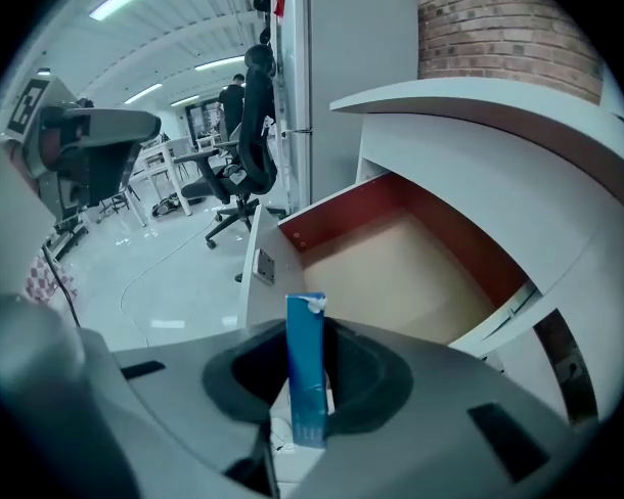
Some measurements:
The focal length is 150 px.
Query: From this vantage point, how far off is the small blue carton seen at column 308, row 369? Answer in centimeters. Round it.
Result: 8 cm or so.
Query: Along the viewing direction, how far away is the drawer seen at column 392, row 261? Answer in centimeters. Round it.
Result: Approximately 27 cm.
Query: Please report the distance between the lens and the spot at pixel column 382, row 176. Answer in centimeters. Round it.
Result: About 27 cm from the camera.
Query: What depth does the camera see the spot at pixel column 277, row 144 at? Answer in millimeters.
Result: 909 mm, roughly.
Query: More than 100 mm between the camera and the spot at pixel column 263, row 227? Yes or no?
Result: Yes.
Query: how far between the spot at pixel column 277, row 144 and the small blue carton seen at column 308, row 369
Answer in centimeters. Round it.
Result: I'd say 116 cm.
